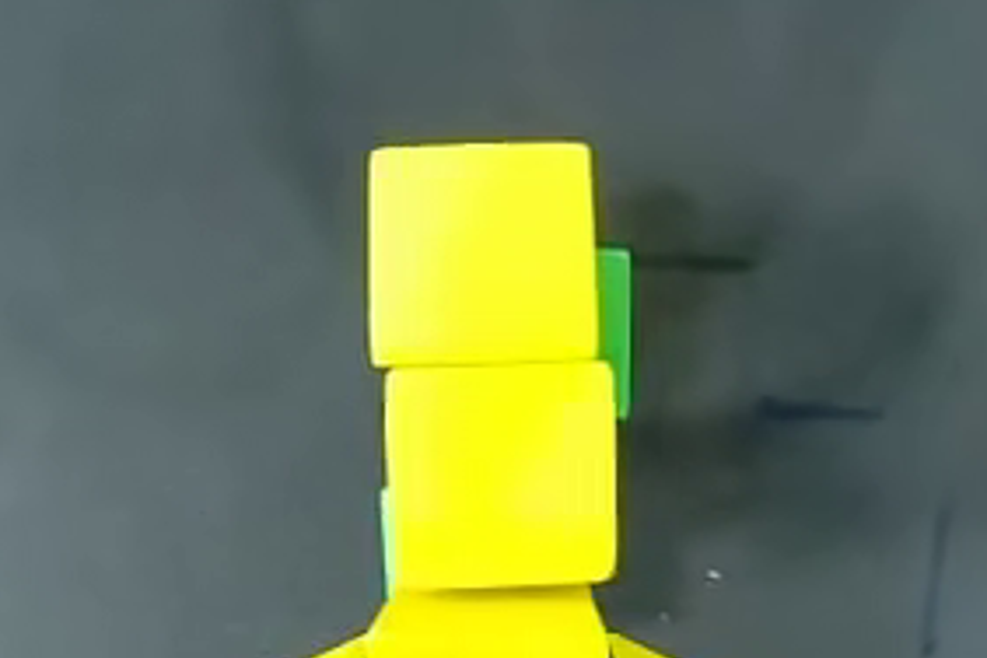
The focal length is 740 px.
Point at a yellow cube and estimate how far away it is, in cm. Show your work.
Position in the image: (481, 229)
Opposite edges: (371, 257), (591, 250)
Size in the image = √((591 − 371)² + (257 − 250)²) = 220 px
Physical size ≈ 2.9 cm
Distance = focal length × physical size ÷ size in the image = 740 × 2.9 ÷ 220 = 9.8 cm
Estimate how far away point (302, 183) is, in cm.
18.5
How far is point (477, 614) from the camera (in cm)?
9.7
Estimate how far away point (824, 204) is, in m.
0.19
